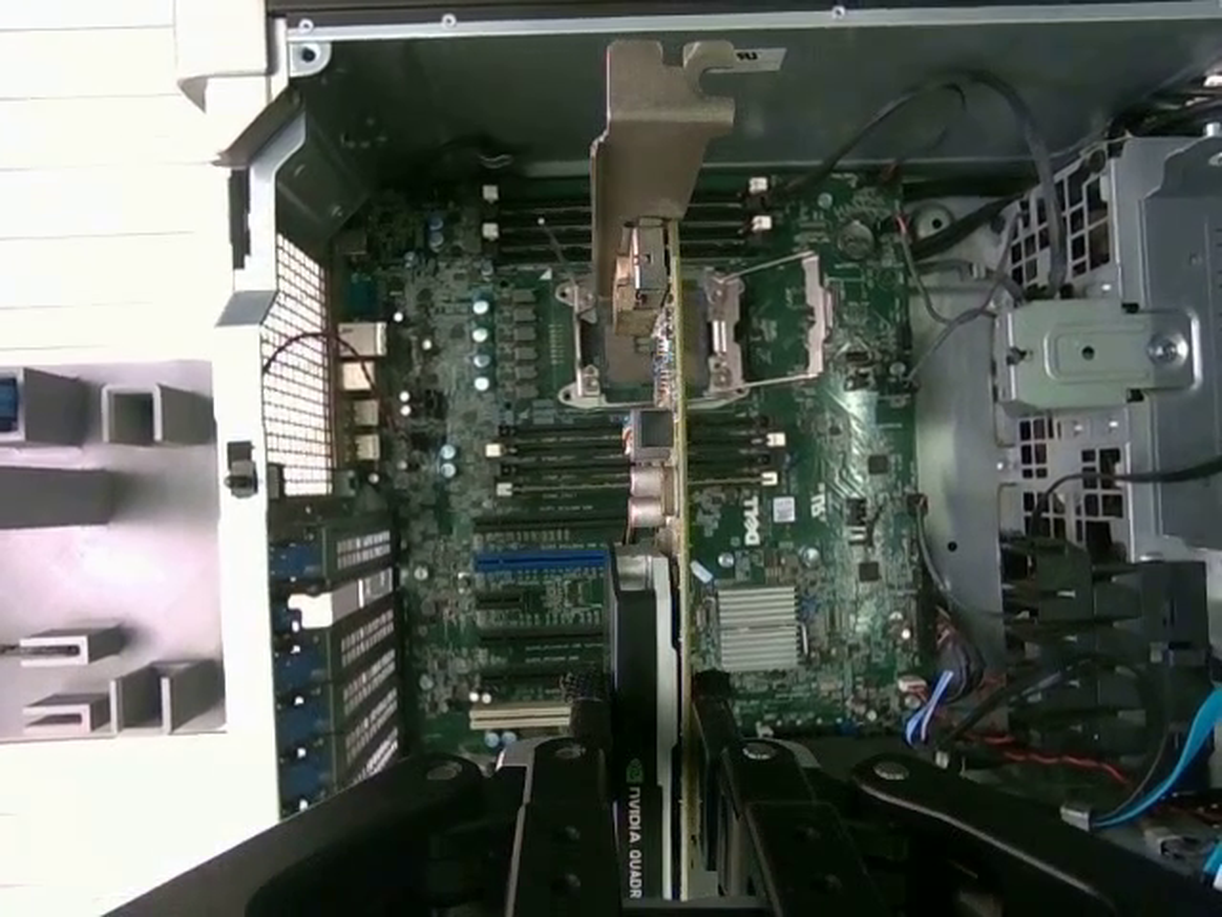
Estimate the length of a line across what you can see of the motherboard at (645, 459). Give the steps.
Real size ≈ 29.4 cm
Endpoints: (371, 477), (911, 442)
Size in the image = √((911 - 371)² + (477 - 442)²) = 541 px
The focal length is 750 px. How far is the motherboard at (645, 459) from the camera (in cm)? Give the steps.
Distance = focal length · real size / size in the image = 750 · 29.4 / 541 = 40.8 cm
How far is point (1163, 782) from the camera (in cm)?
32.8
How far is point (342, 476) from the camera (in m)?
0.37
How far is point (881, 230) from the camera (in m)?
0.41
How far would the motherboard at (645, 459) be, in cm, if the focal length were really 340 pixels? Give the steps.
Distance = focal length · real size / size in the image = 340 · 29.4 / 541 = 18.5 cm
